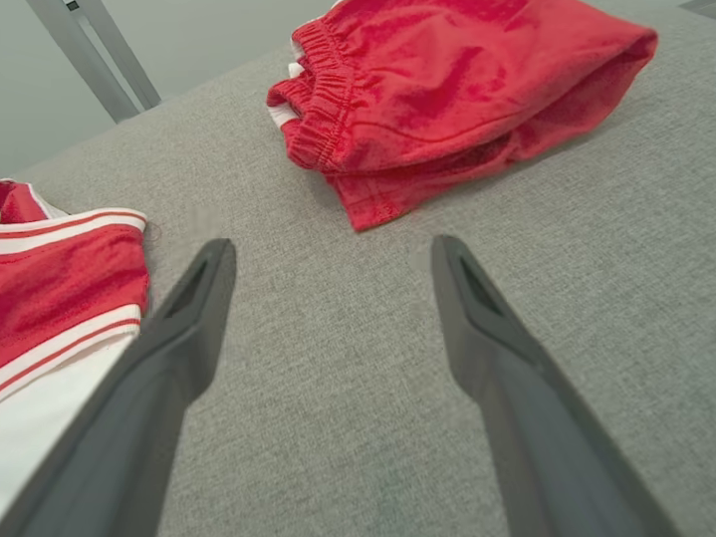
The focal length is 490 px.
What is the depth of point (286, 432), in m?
0.17
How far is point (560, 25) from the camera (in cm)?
21.1
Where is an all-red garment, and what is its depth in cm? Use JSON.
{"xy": [463, 68], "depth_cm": 22.3}
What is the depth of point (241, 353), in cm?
19.8
